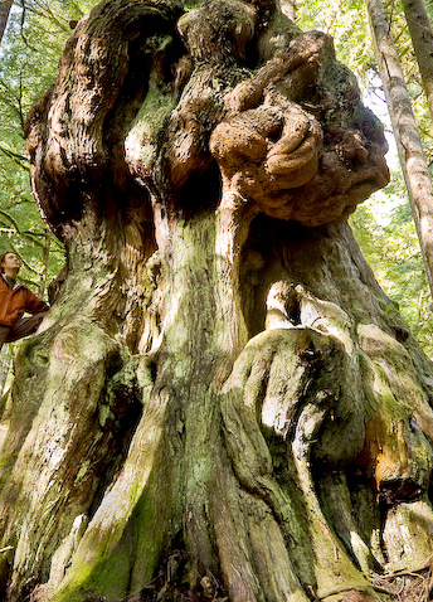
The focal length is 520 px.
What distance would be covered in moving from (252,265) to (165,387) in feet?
5.88

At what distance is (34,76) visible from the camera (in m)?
9.28

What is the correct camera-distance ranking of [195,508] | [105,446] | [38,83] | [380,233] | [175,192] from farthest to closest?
1. [380,233]
2. [38,83]
3. [175,192]
4. [105,446]
5. [195,508]

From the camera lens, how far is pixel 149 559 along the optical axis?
2831 mm

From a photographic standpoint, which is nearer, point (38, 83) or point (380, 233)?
point (38, 83)

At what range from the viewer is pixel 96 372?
12.6 feet

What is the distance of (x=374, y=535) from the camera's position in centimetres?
378

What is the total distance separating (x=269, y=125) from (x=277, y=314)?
60.9 inches

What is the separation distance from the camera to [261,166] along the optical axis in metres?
4.31

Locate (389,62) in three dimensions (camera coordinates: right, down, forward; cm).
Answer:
(195, -269, 608)

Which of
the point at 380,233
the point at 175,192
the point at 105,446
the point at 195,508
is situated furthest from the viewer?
the point at 380,233

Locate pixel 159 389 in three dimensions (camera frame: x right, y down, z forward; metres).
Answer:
(-0.42, 0.64, 3.77)

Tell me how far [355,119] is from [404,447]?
2959 mm

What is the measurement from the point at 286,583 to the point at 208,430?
1047 mm

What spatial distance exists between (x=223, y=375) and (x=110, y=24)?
3341mm

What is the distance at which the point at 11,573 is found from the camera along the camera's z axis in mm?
3105

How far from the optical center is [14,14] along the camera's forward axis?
31.0 ft

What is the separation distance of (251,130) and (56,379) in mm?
2441

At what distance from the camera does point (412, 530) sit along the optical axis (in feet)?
12.2

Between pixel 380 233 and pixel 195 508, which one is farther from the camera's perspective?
pixel 380 233

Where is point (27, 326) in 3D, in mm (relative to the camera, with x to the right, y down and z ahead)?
(-2040, 278, 5542)

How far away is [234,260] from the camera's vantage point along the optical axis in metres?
4.57

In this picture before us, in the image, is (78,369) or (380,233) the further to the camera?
(380,233)
